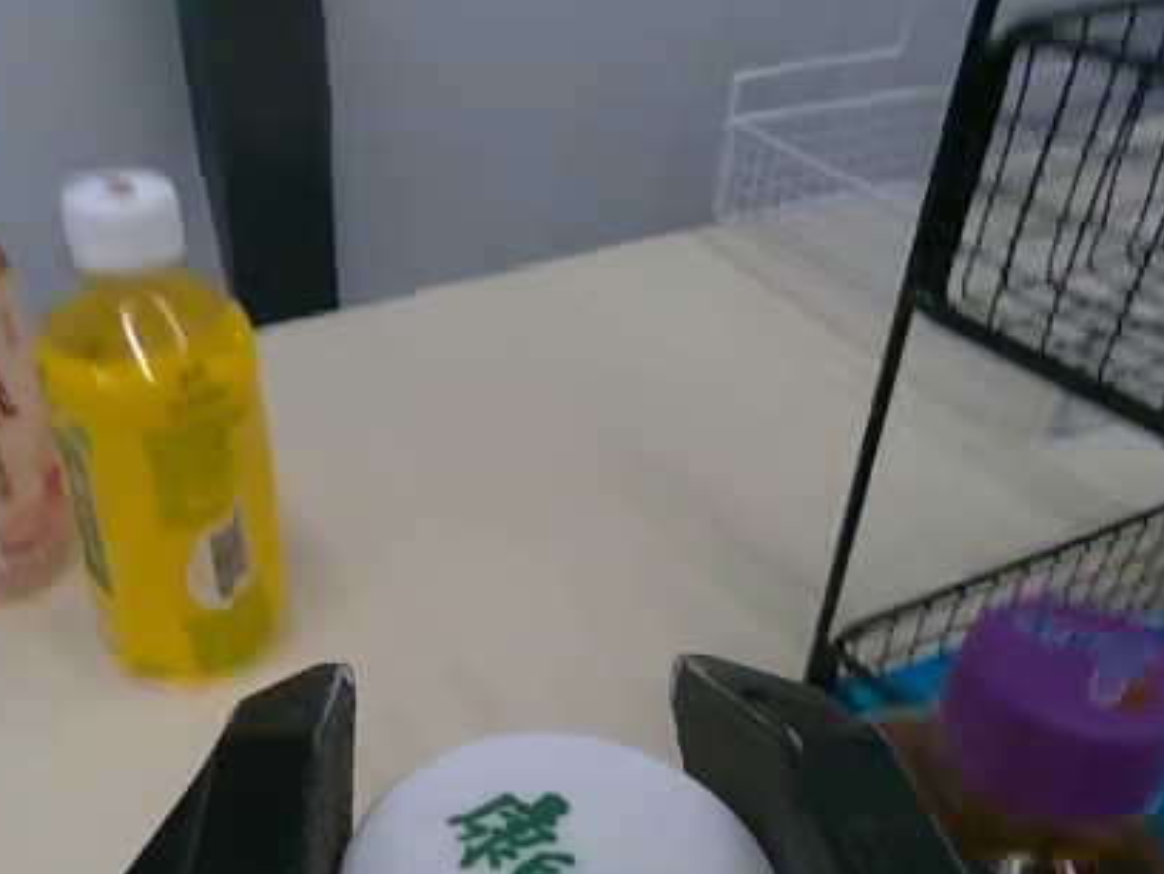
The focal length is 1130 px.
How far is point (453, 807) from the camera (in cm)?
8.1
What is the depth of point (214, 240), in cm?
69.8
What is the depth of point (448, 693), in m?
0.366
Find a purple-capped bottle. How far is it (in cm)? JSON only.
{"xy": [1057, 730], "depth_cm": 14.4}
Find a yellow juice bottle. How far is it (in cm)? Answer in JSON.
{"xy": [146, 360], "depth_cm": 29.5}
